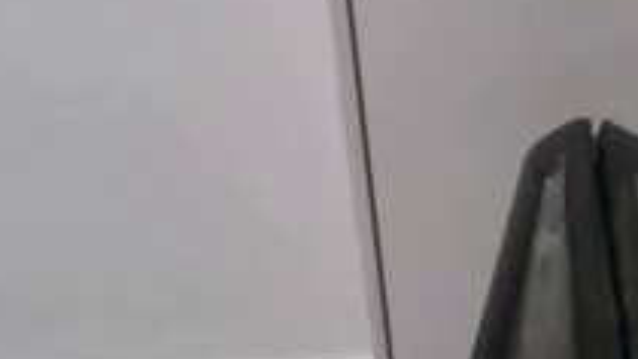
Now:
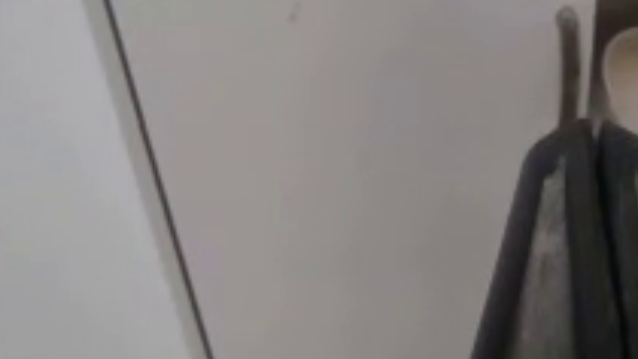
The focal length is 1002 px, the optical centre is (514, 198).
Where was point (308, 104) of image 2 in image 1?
[516, 51]
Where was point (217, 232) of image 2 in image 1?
[412, 170]
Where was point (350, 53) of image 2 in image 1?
[565, 3]
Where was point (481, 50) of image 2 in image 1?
out of view
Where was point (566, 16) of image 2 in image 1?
out of view
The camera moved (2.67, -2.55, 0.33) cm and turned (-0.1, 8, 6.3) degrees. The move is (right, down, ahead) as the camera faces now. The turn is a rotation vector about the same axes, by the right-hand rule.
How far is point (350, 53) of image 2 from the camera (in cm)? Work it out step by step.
In image 1: (565, 3)
Lens distortion: small
With the camera's turn undone = (565, 3) rotated by (0.1, -8, -6.3) degrees = (403, 4)
Parallax in x = 403 - 350 = 53 px
Pixels from centre = 403 - 514 = -111 px
Depth = (focal length * move right - pixels from centre * move ahead) / parallax = (1002 * 2.67 - (-111) * 0.33) / 53 = (2675.34 - (-36.63)) / 53 = 2711.97 / 53 = 51.2 cm
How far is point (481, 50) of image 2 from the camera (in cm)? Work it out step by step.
In image 1: out of view, so can't triangulate
Estimated depth: about 52.7 cm
